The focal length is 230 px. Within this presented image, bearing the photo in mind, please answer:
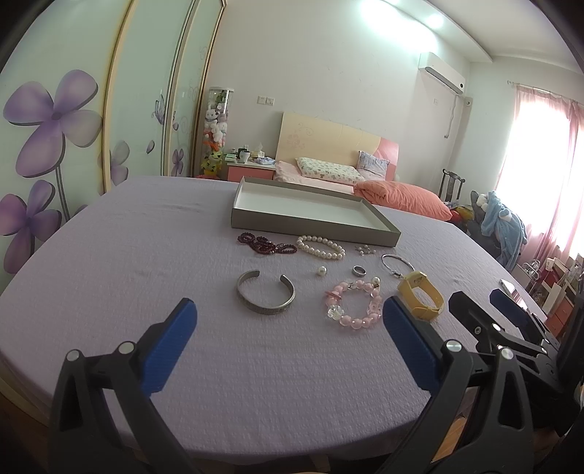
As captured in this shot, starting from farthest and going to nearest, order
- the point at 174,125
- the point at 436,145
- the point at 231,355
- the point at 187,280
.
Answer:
the point at 436,145, the point at 174,125, the point at 187,280, the point at 231,355

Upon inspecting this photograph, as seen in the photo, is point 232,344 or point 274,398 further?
point 232,344

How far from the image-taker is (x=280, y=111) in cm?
209.4

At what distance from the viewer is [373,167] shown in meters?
2.348

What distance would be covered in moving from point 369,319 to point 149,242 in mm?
311

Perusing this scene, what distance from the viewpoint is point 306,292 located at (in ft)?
0.873

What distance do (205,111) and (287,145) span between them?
37.08 inches

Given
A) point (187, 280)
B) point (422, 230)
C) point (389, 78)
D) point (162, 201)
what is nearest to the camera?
point (187, 280)

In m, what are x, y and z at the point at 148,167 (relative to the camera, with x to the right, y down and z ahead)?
(-0.879, -0.434, 1.128)

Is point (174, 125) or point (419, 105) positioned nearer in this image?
point (174, 125)

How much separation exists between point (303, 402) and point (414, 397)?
4.44 inches

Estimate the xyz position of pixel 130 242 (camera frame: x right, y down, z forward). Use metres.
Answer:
(-0.238, 0.007, 0.270)

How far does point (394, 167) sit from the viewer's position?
2.506 m

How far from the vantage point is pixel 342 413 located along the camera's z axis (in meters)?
0.139

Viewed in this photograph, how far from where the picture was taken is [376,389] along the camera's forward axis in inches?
6.36

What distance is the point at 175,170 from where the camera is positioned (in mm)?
1636

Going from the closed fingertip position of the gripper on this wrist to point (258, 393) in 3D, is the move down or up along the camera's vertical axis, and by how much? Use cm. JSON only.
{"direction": "down", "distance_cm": 9.0}

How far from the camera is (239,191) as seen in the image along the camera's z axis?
1.558ft

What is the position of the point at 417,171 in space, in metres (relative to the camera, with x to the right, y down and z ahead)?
(1.764, -0.931, 2.683)

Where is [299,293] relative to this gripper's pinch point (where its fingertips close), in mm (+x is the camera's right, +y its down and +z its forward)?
(10, 32, 133)

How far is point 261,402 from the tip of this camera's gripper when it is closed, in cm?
9.7

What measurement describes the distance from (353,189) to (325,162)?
1.955 ft

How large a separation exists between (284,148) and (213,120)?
802mm

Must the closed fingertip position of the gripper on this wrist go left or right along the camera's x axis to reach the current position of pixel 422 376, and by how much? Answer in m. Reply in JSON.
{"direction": "right", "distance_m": 0.051}

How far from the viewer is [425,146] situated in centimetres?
251.8

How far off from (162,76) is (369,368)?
160.6cm

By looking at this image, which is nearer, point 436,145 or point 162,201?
point 162,201
